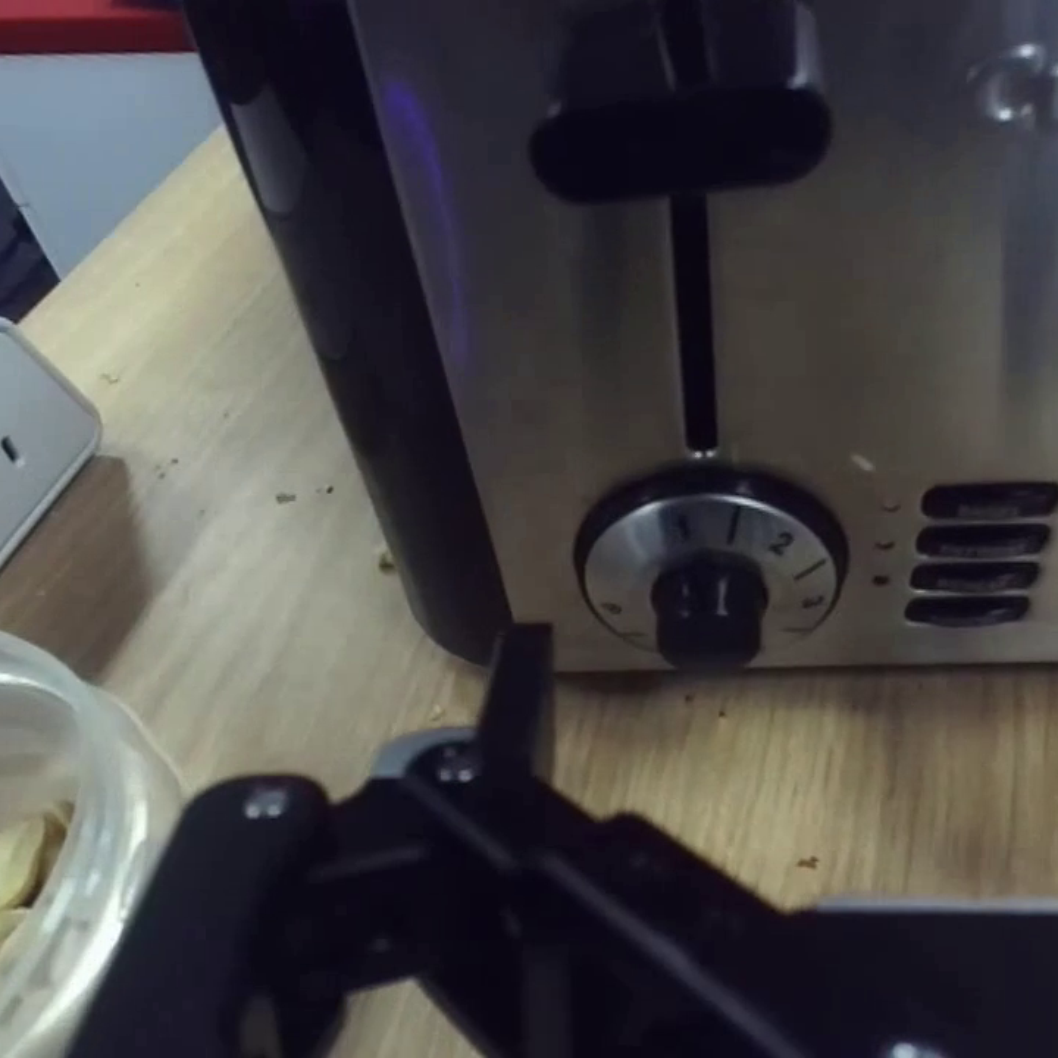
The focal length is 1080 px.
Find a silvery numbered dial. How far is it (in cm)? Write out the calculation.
Location: (707, 553)
Edge pixels: (576, 567), (844, 567)
Apparent size = 844 - 576 = 268 px
Real size: about 4.8 cm
Distance from the camera = focal length * real size / apparent size = 1080 * 4.8 / 268 = 19.3 cm
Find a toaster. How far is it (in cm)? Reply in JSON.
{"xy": [904, 332], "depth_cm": 16.3}
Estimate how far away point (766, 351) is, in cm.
16.5
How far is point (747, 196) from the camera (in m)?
0.15
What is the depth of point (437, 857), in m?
0.11
